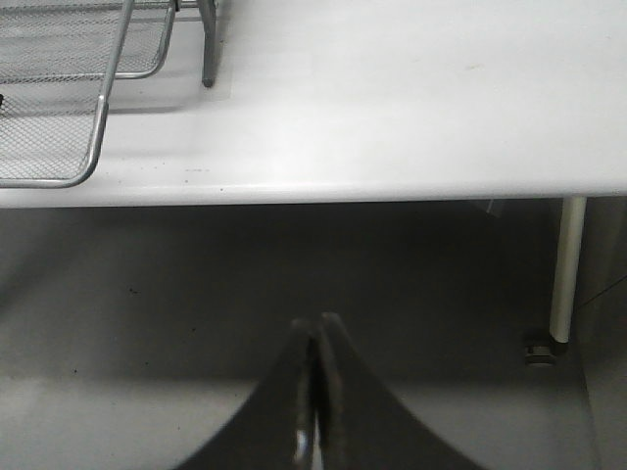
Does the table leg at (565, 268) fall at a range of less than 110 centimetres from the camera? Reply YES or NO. YES
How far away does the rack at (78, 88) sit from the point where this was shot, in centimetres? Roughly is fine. The depth is 46 centimetres.
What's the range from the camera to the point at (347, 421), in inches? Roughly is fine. About 3 inches from the camera.
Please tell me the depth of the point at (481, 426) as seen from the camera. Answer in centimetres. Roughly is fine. Somewhere near 97 centimetres.
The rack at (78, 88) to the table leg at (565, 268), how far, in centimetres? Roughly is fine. The distance is about 76 centimetres.
